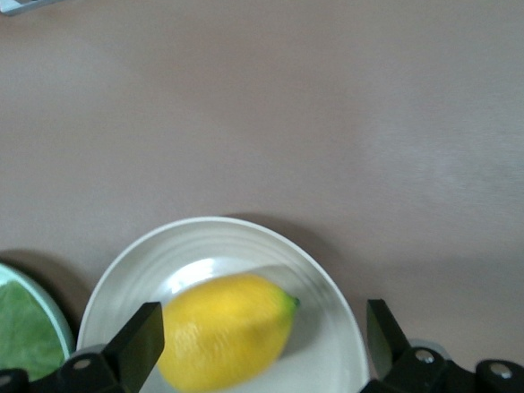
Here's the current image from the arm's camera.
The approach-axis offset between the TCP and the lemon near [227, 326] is three centimetres.
